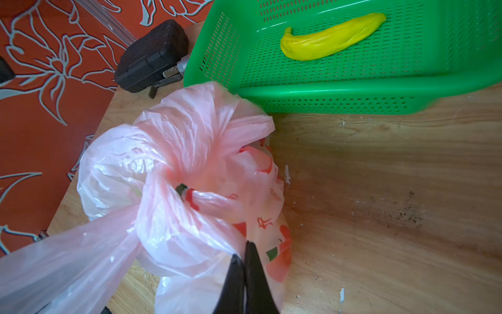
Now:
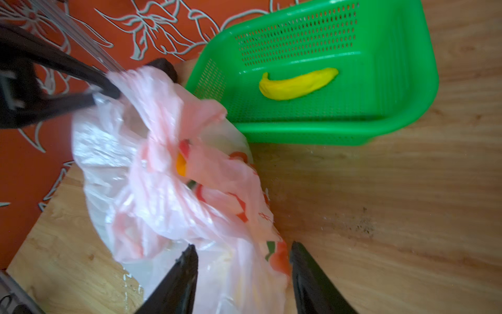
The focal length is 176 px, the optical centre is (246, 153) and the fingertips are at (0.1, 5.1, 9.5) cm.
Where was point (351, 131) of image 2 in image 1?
[399, 93]
